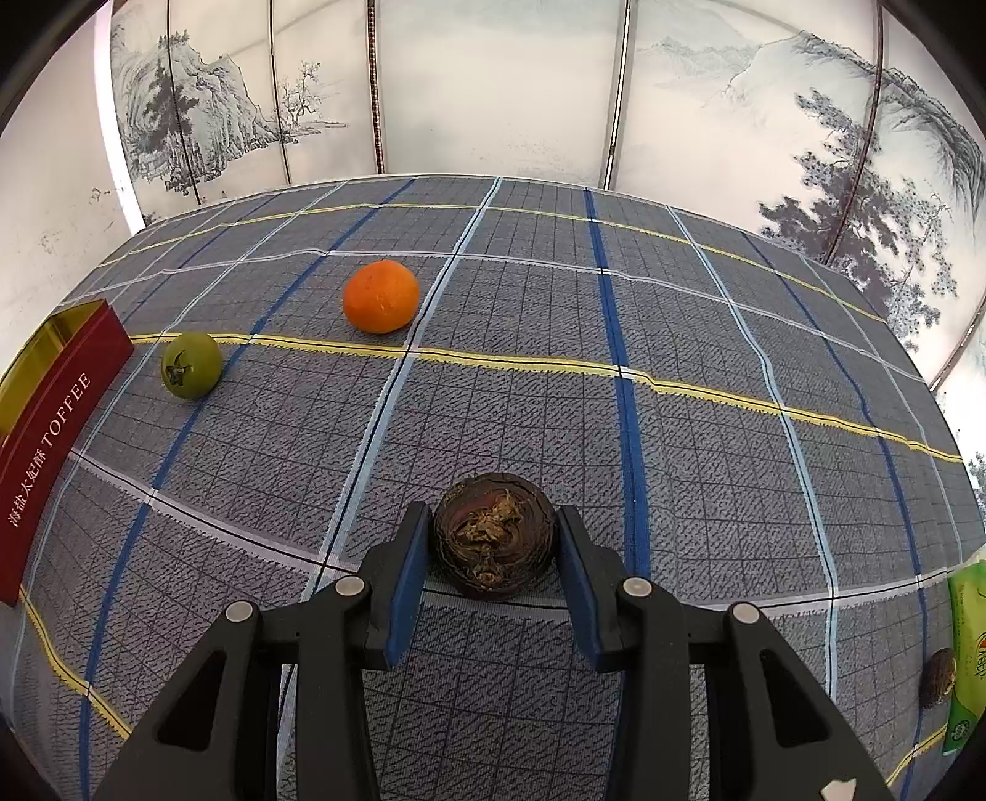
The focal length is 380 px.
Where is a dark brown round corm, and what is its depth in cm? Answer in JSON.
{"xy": [493, 535], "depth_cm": 10.2}
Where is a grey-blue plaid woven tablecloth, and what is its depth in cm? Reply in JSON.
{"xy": [530, 418], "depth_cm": 15.8}
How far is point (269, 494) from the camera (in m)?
0.131
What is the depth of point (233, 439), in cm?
14.7
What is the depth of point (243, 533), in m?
0.119
